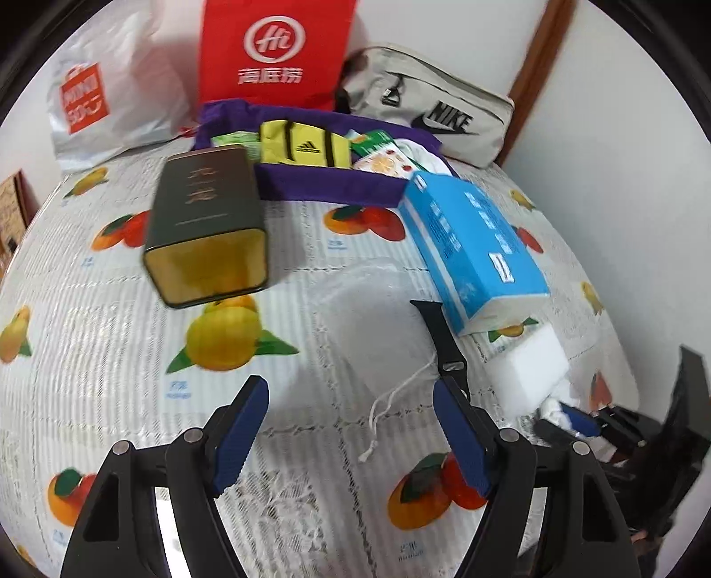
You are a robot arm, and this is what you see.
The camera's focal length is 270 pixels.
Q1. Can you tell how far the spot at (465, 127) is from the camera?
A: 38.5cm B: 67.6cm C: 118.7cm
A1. A

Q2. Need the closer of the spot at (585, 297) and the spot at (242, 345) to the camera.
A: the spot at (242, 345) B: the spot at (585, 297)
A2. A

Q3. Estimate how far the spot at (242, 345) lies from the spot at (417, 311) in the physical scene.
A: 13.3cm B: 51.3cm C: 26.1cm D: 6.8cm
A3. A

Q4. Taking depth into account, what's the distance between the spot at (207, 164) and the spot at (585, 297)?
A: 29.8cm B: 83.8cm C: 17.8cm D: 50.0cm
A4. D

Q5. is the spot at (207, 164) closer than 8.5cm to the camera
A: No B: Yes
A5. A

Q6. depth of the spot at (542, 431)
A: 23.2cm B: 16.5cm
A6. B

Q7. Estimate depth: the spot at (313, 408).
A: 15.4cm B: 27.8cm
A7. A

